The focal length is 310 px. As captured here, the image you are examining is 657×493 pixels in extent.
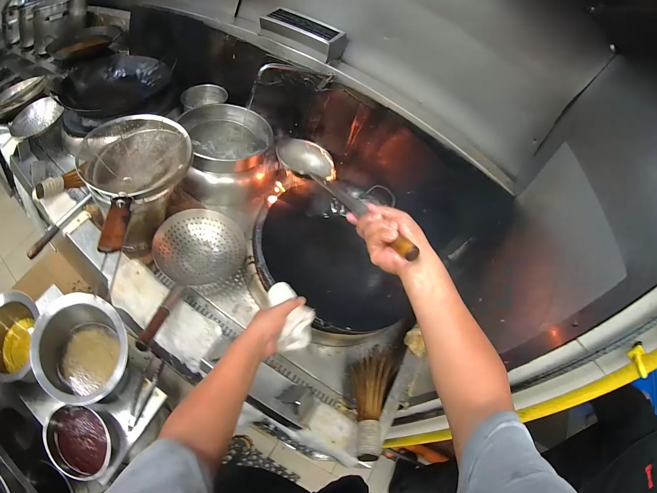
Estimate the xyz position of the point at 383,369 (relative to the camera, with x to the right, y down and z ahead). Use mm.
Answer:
(132, 289, 696)

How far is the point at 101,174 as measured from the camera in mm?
542

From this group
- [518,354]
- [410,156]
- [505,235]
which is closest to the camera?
[518,354]

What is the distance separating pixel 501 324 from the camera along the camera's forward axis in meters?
0.551

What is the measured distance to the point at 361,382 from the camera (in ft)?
2.192

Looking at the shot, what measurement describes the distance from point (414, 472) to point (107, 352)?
1.451 m

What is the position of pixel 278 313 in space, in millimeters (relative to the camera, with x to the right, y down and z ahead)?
(-83, 112, 512)

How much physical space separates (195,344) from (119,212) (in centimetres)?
31.0

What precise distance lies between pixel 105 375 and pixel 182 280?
0.375 metres

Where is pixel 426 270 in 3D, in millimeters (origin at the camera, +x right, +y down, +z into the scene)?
(133, 31, 411)

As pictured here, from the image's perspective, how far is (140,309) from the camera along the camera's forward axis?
582 millimetres

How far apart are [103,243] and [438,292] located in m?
0.490

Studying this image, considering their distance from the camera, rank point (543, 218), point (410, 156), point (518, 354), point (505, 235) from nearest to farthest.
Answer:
point (518, 354) < point (543, 218) < point (505, 235) < point (410, 156)

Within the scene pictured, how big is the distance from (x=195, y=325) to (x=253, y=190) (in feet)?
1.644

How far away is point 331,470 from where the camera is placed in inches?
44.87

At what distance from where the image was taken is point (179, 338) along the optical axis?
579 mm

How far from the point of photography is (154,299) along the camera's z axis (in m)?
0.601

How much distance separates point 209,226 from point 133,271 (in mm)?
250

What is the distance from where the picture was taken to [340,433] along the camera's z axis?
1.924 feet

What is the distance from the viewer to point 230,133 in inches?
36.59

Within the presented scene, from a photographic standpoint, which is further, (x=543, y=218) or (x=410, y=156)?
(x=410, y=156)

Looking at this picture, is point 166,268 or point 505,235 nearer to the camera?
point 166,268
